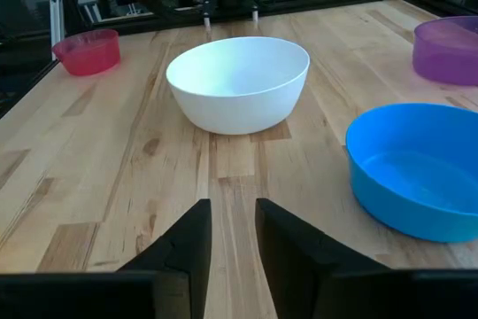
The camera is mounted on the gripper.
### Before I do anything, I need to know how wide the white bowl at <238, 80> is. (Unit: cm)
13.9 cm

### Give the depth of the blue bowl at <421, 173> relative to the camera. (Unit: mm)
245 mm

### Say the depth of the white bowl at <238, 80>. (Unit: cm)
39.8 cm

